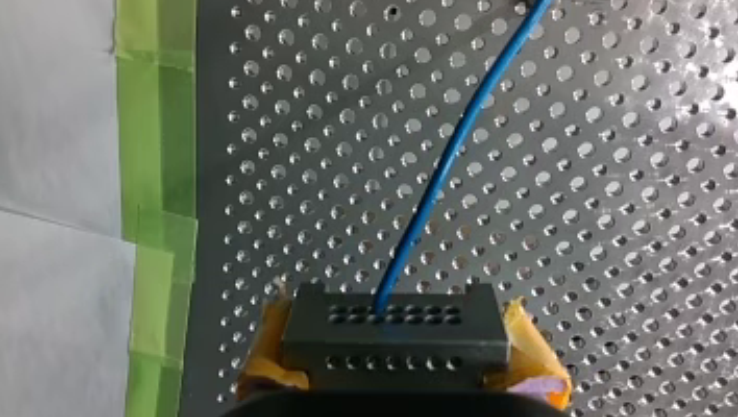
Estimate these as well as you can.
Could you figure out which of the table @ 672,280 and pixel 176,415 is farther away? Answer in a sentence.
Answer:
Comparing how far the table @ 672,280 and pixel 176,415 are from the camera, the farther is pixel 176,415.
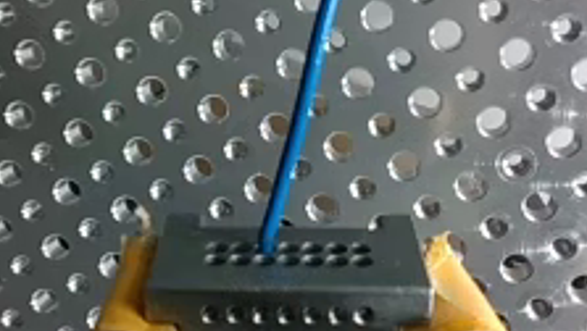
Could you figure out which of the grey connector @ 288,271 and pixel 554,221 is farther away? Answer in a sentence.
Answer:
Comparing how far the grey connector @ 288,271 and pixel 554,221 are from the camera, the farther is pixel 554,221.
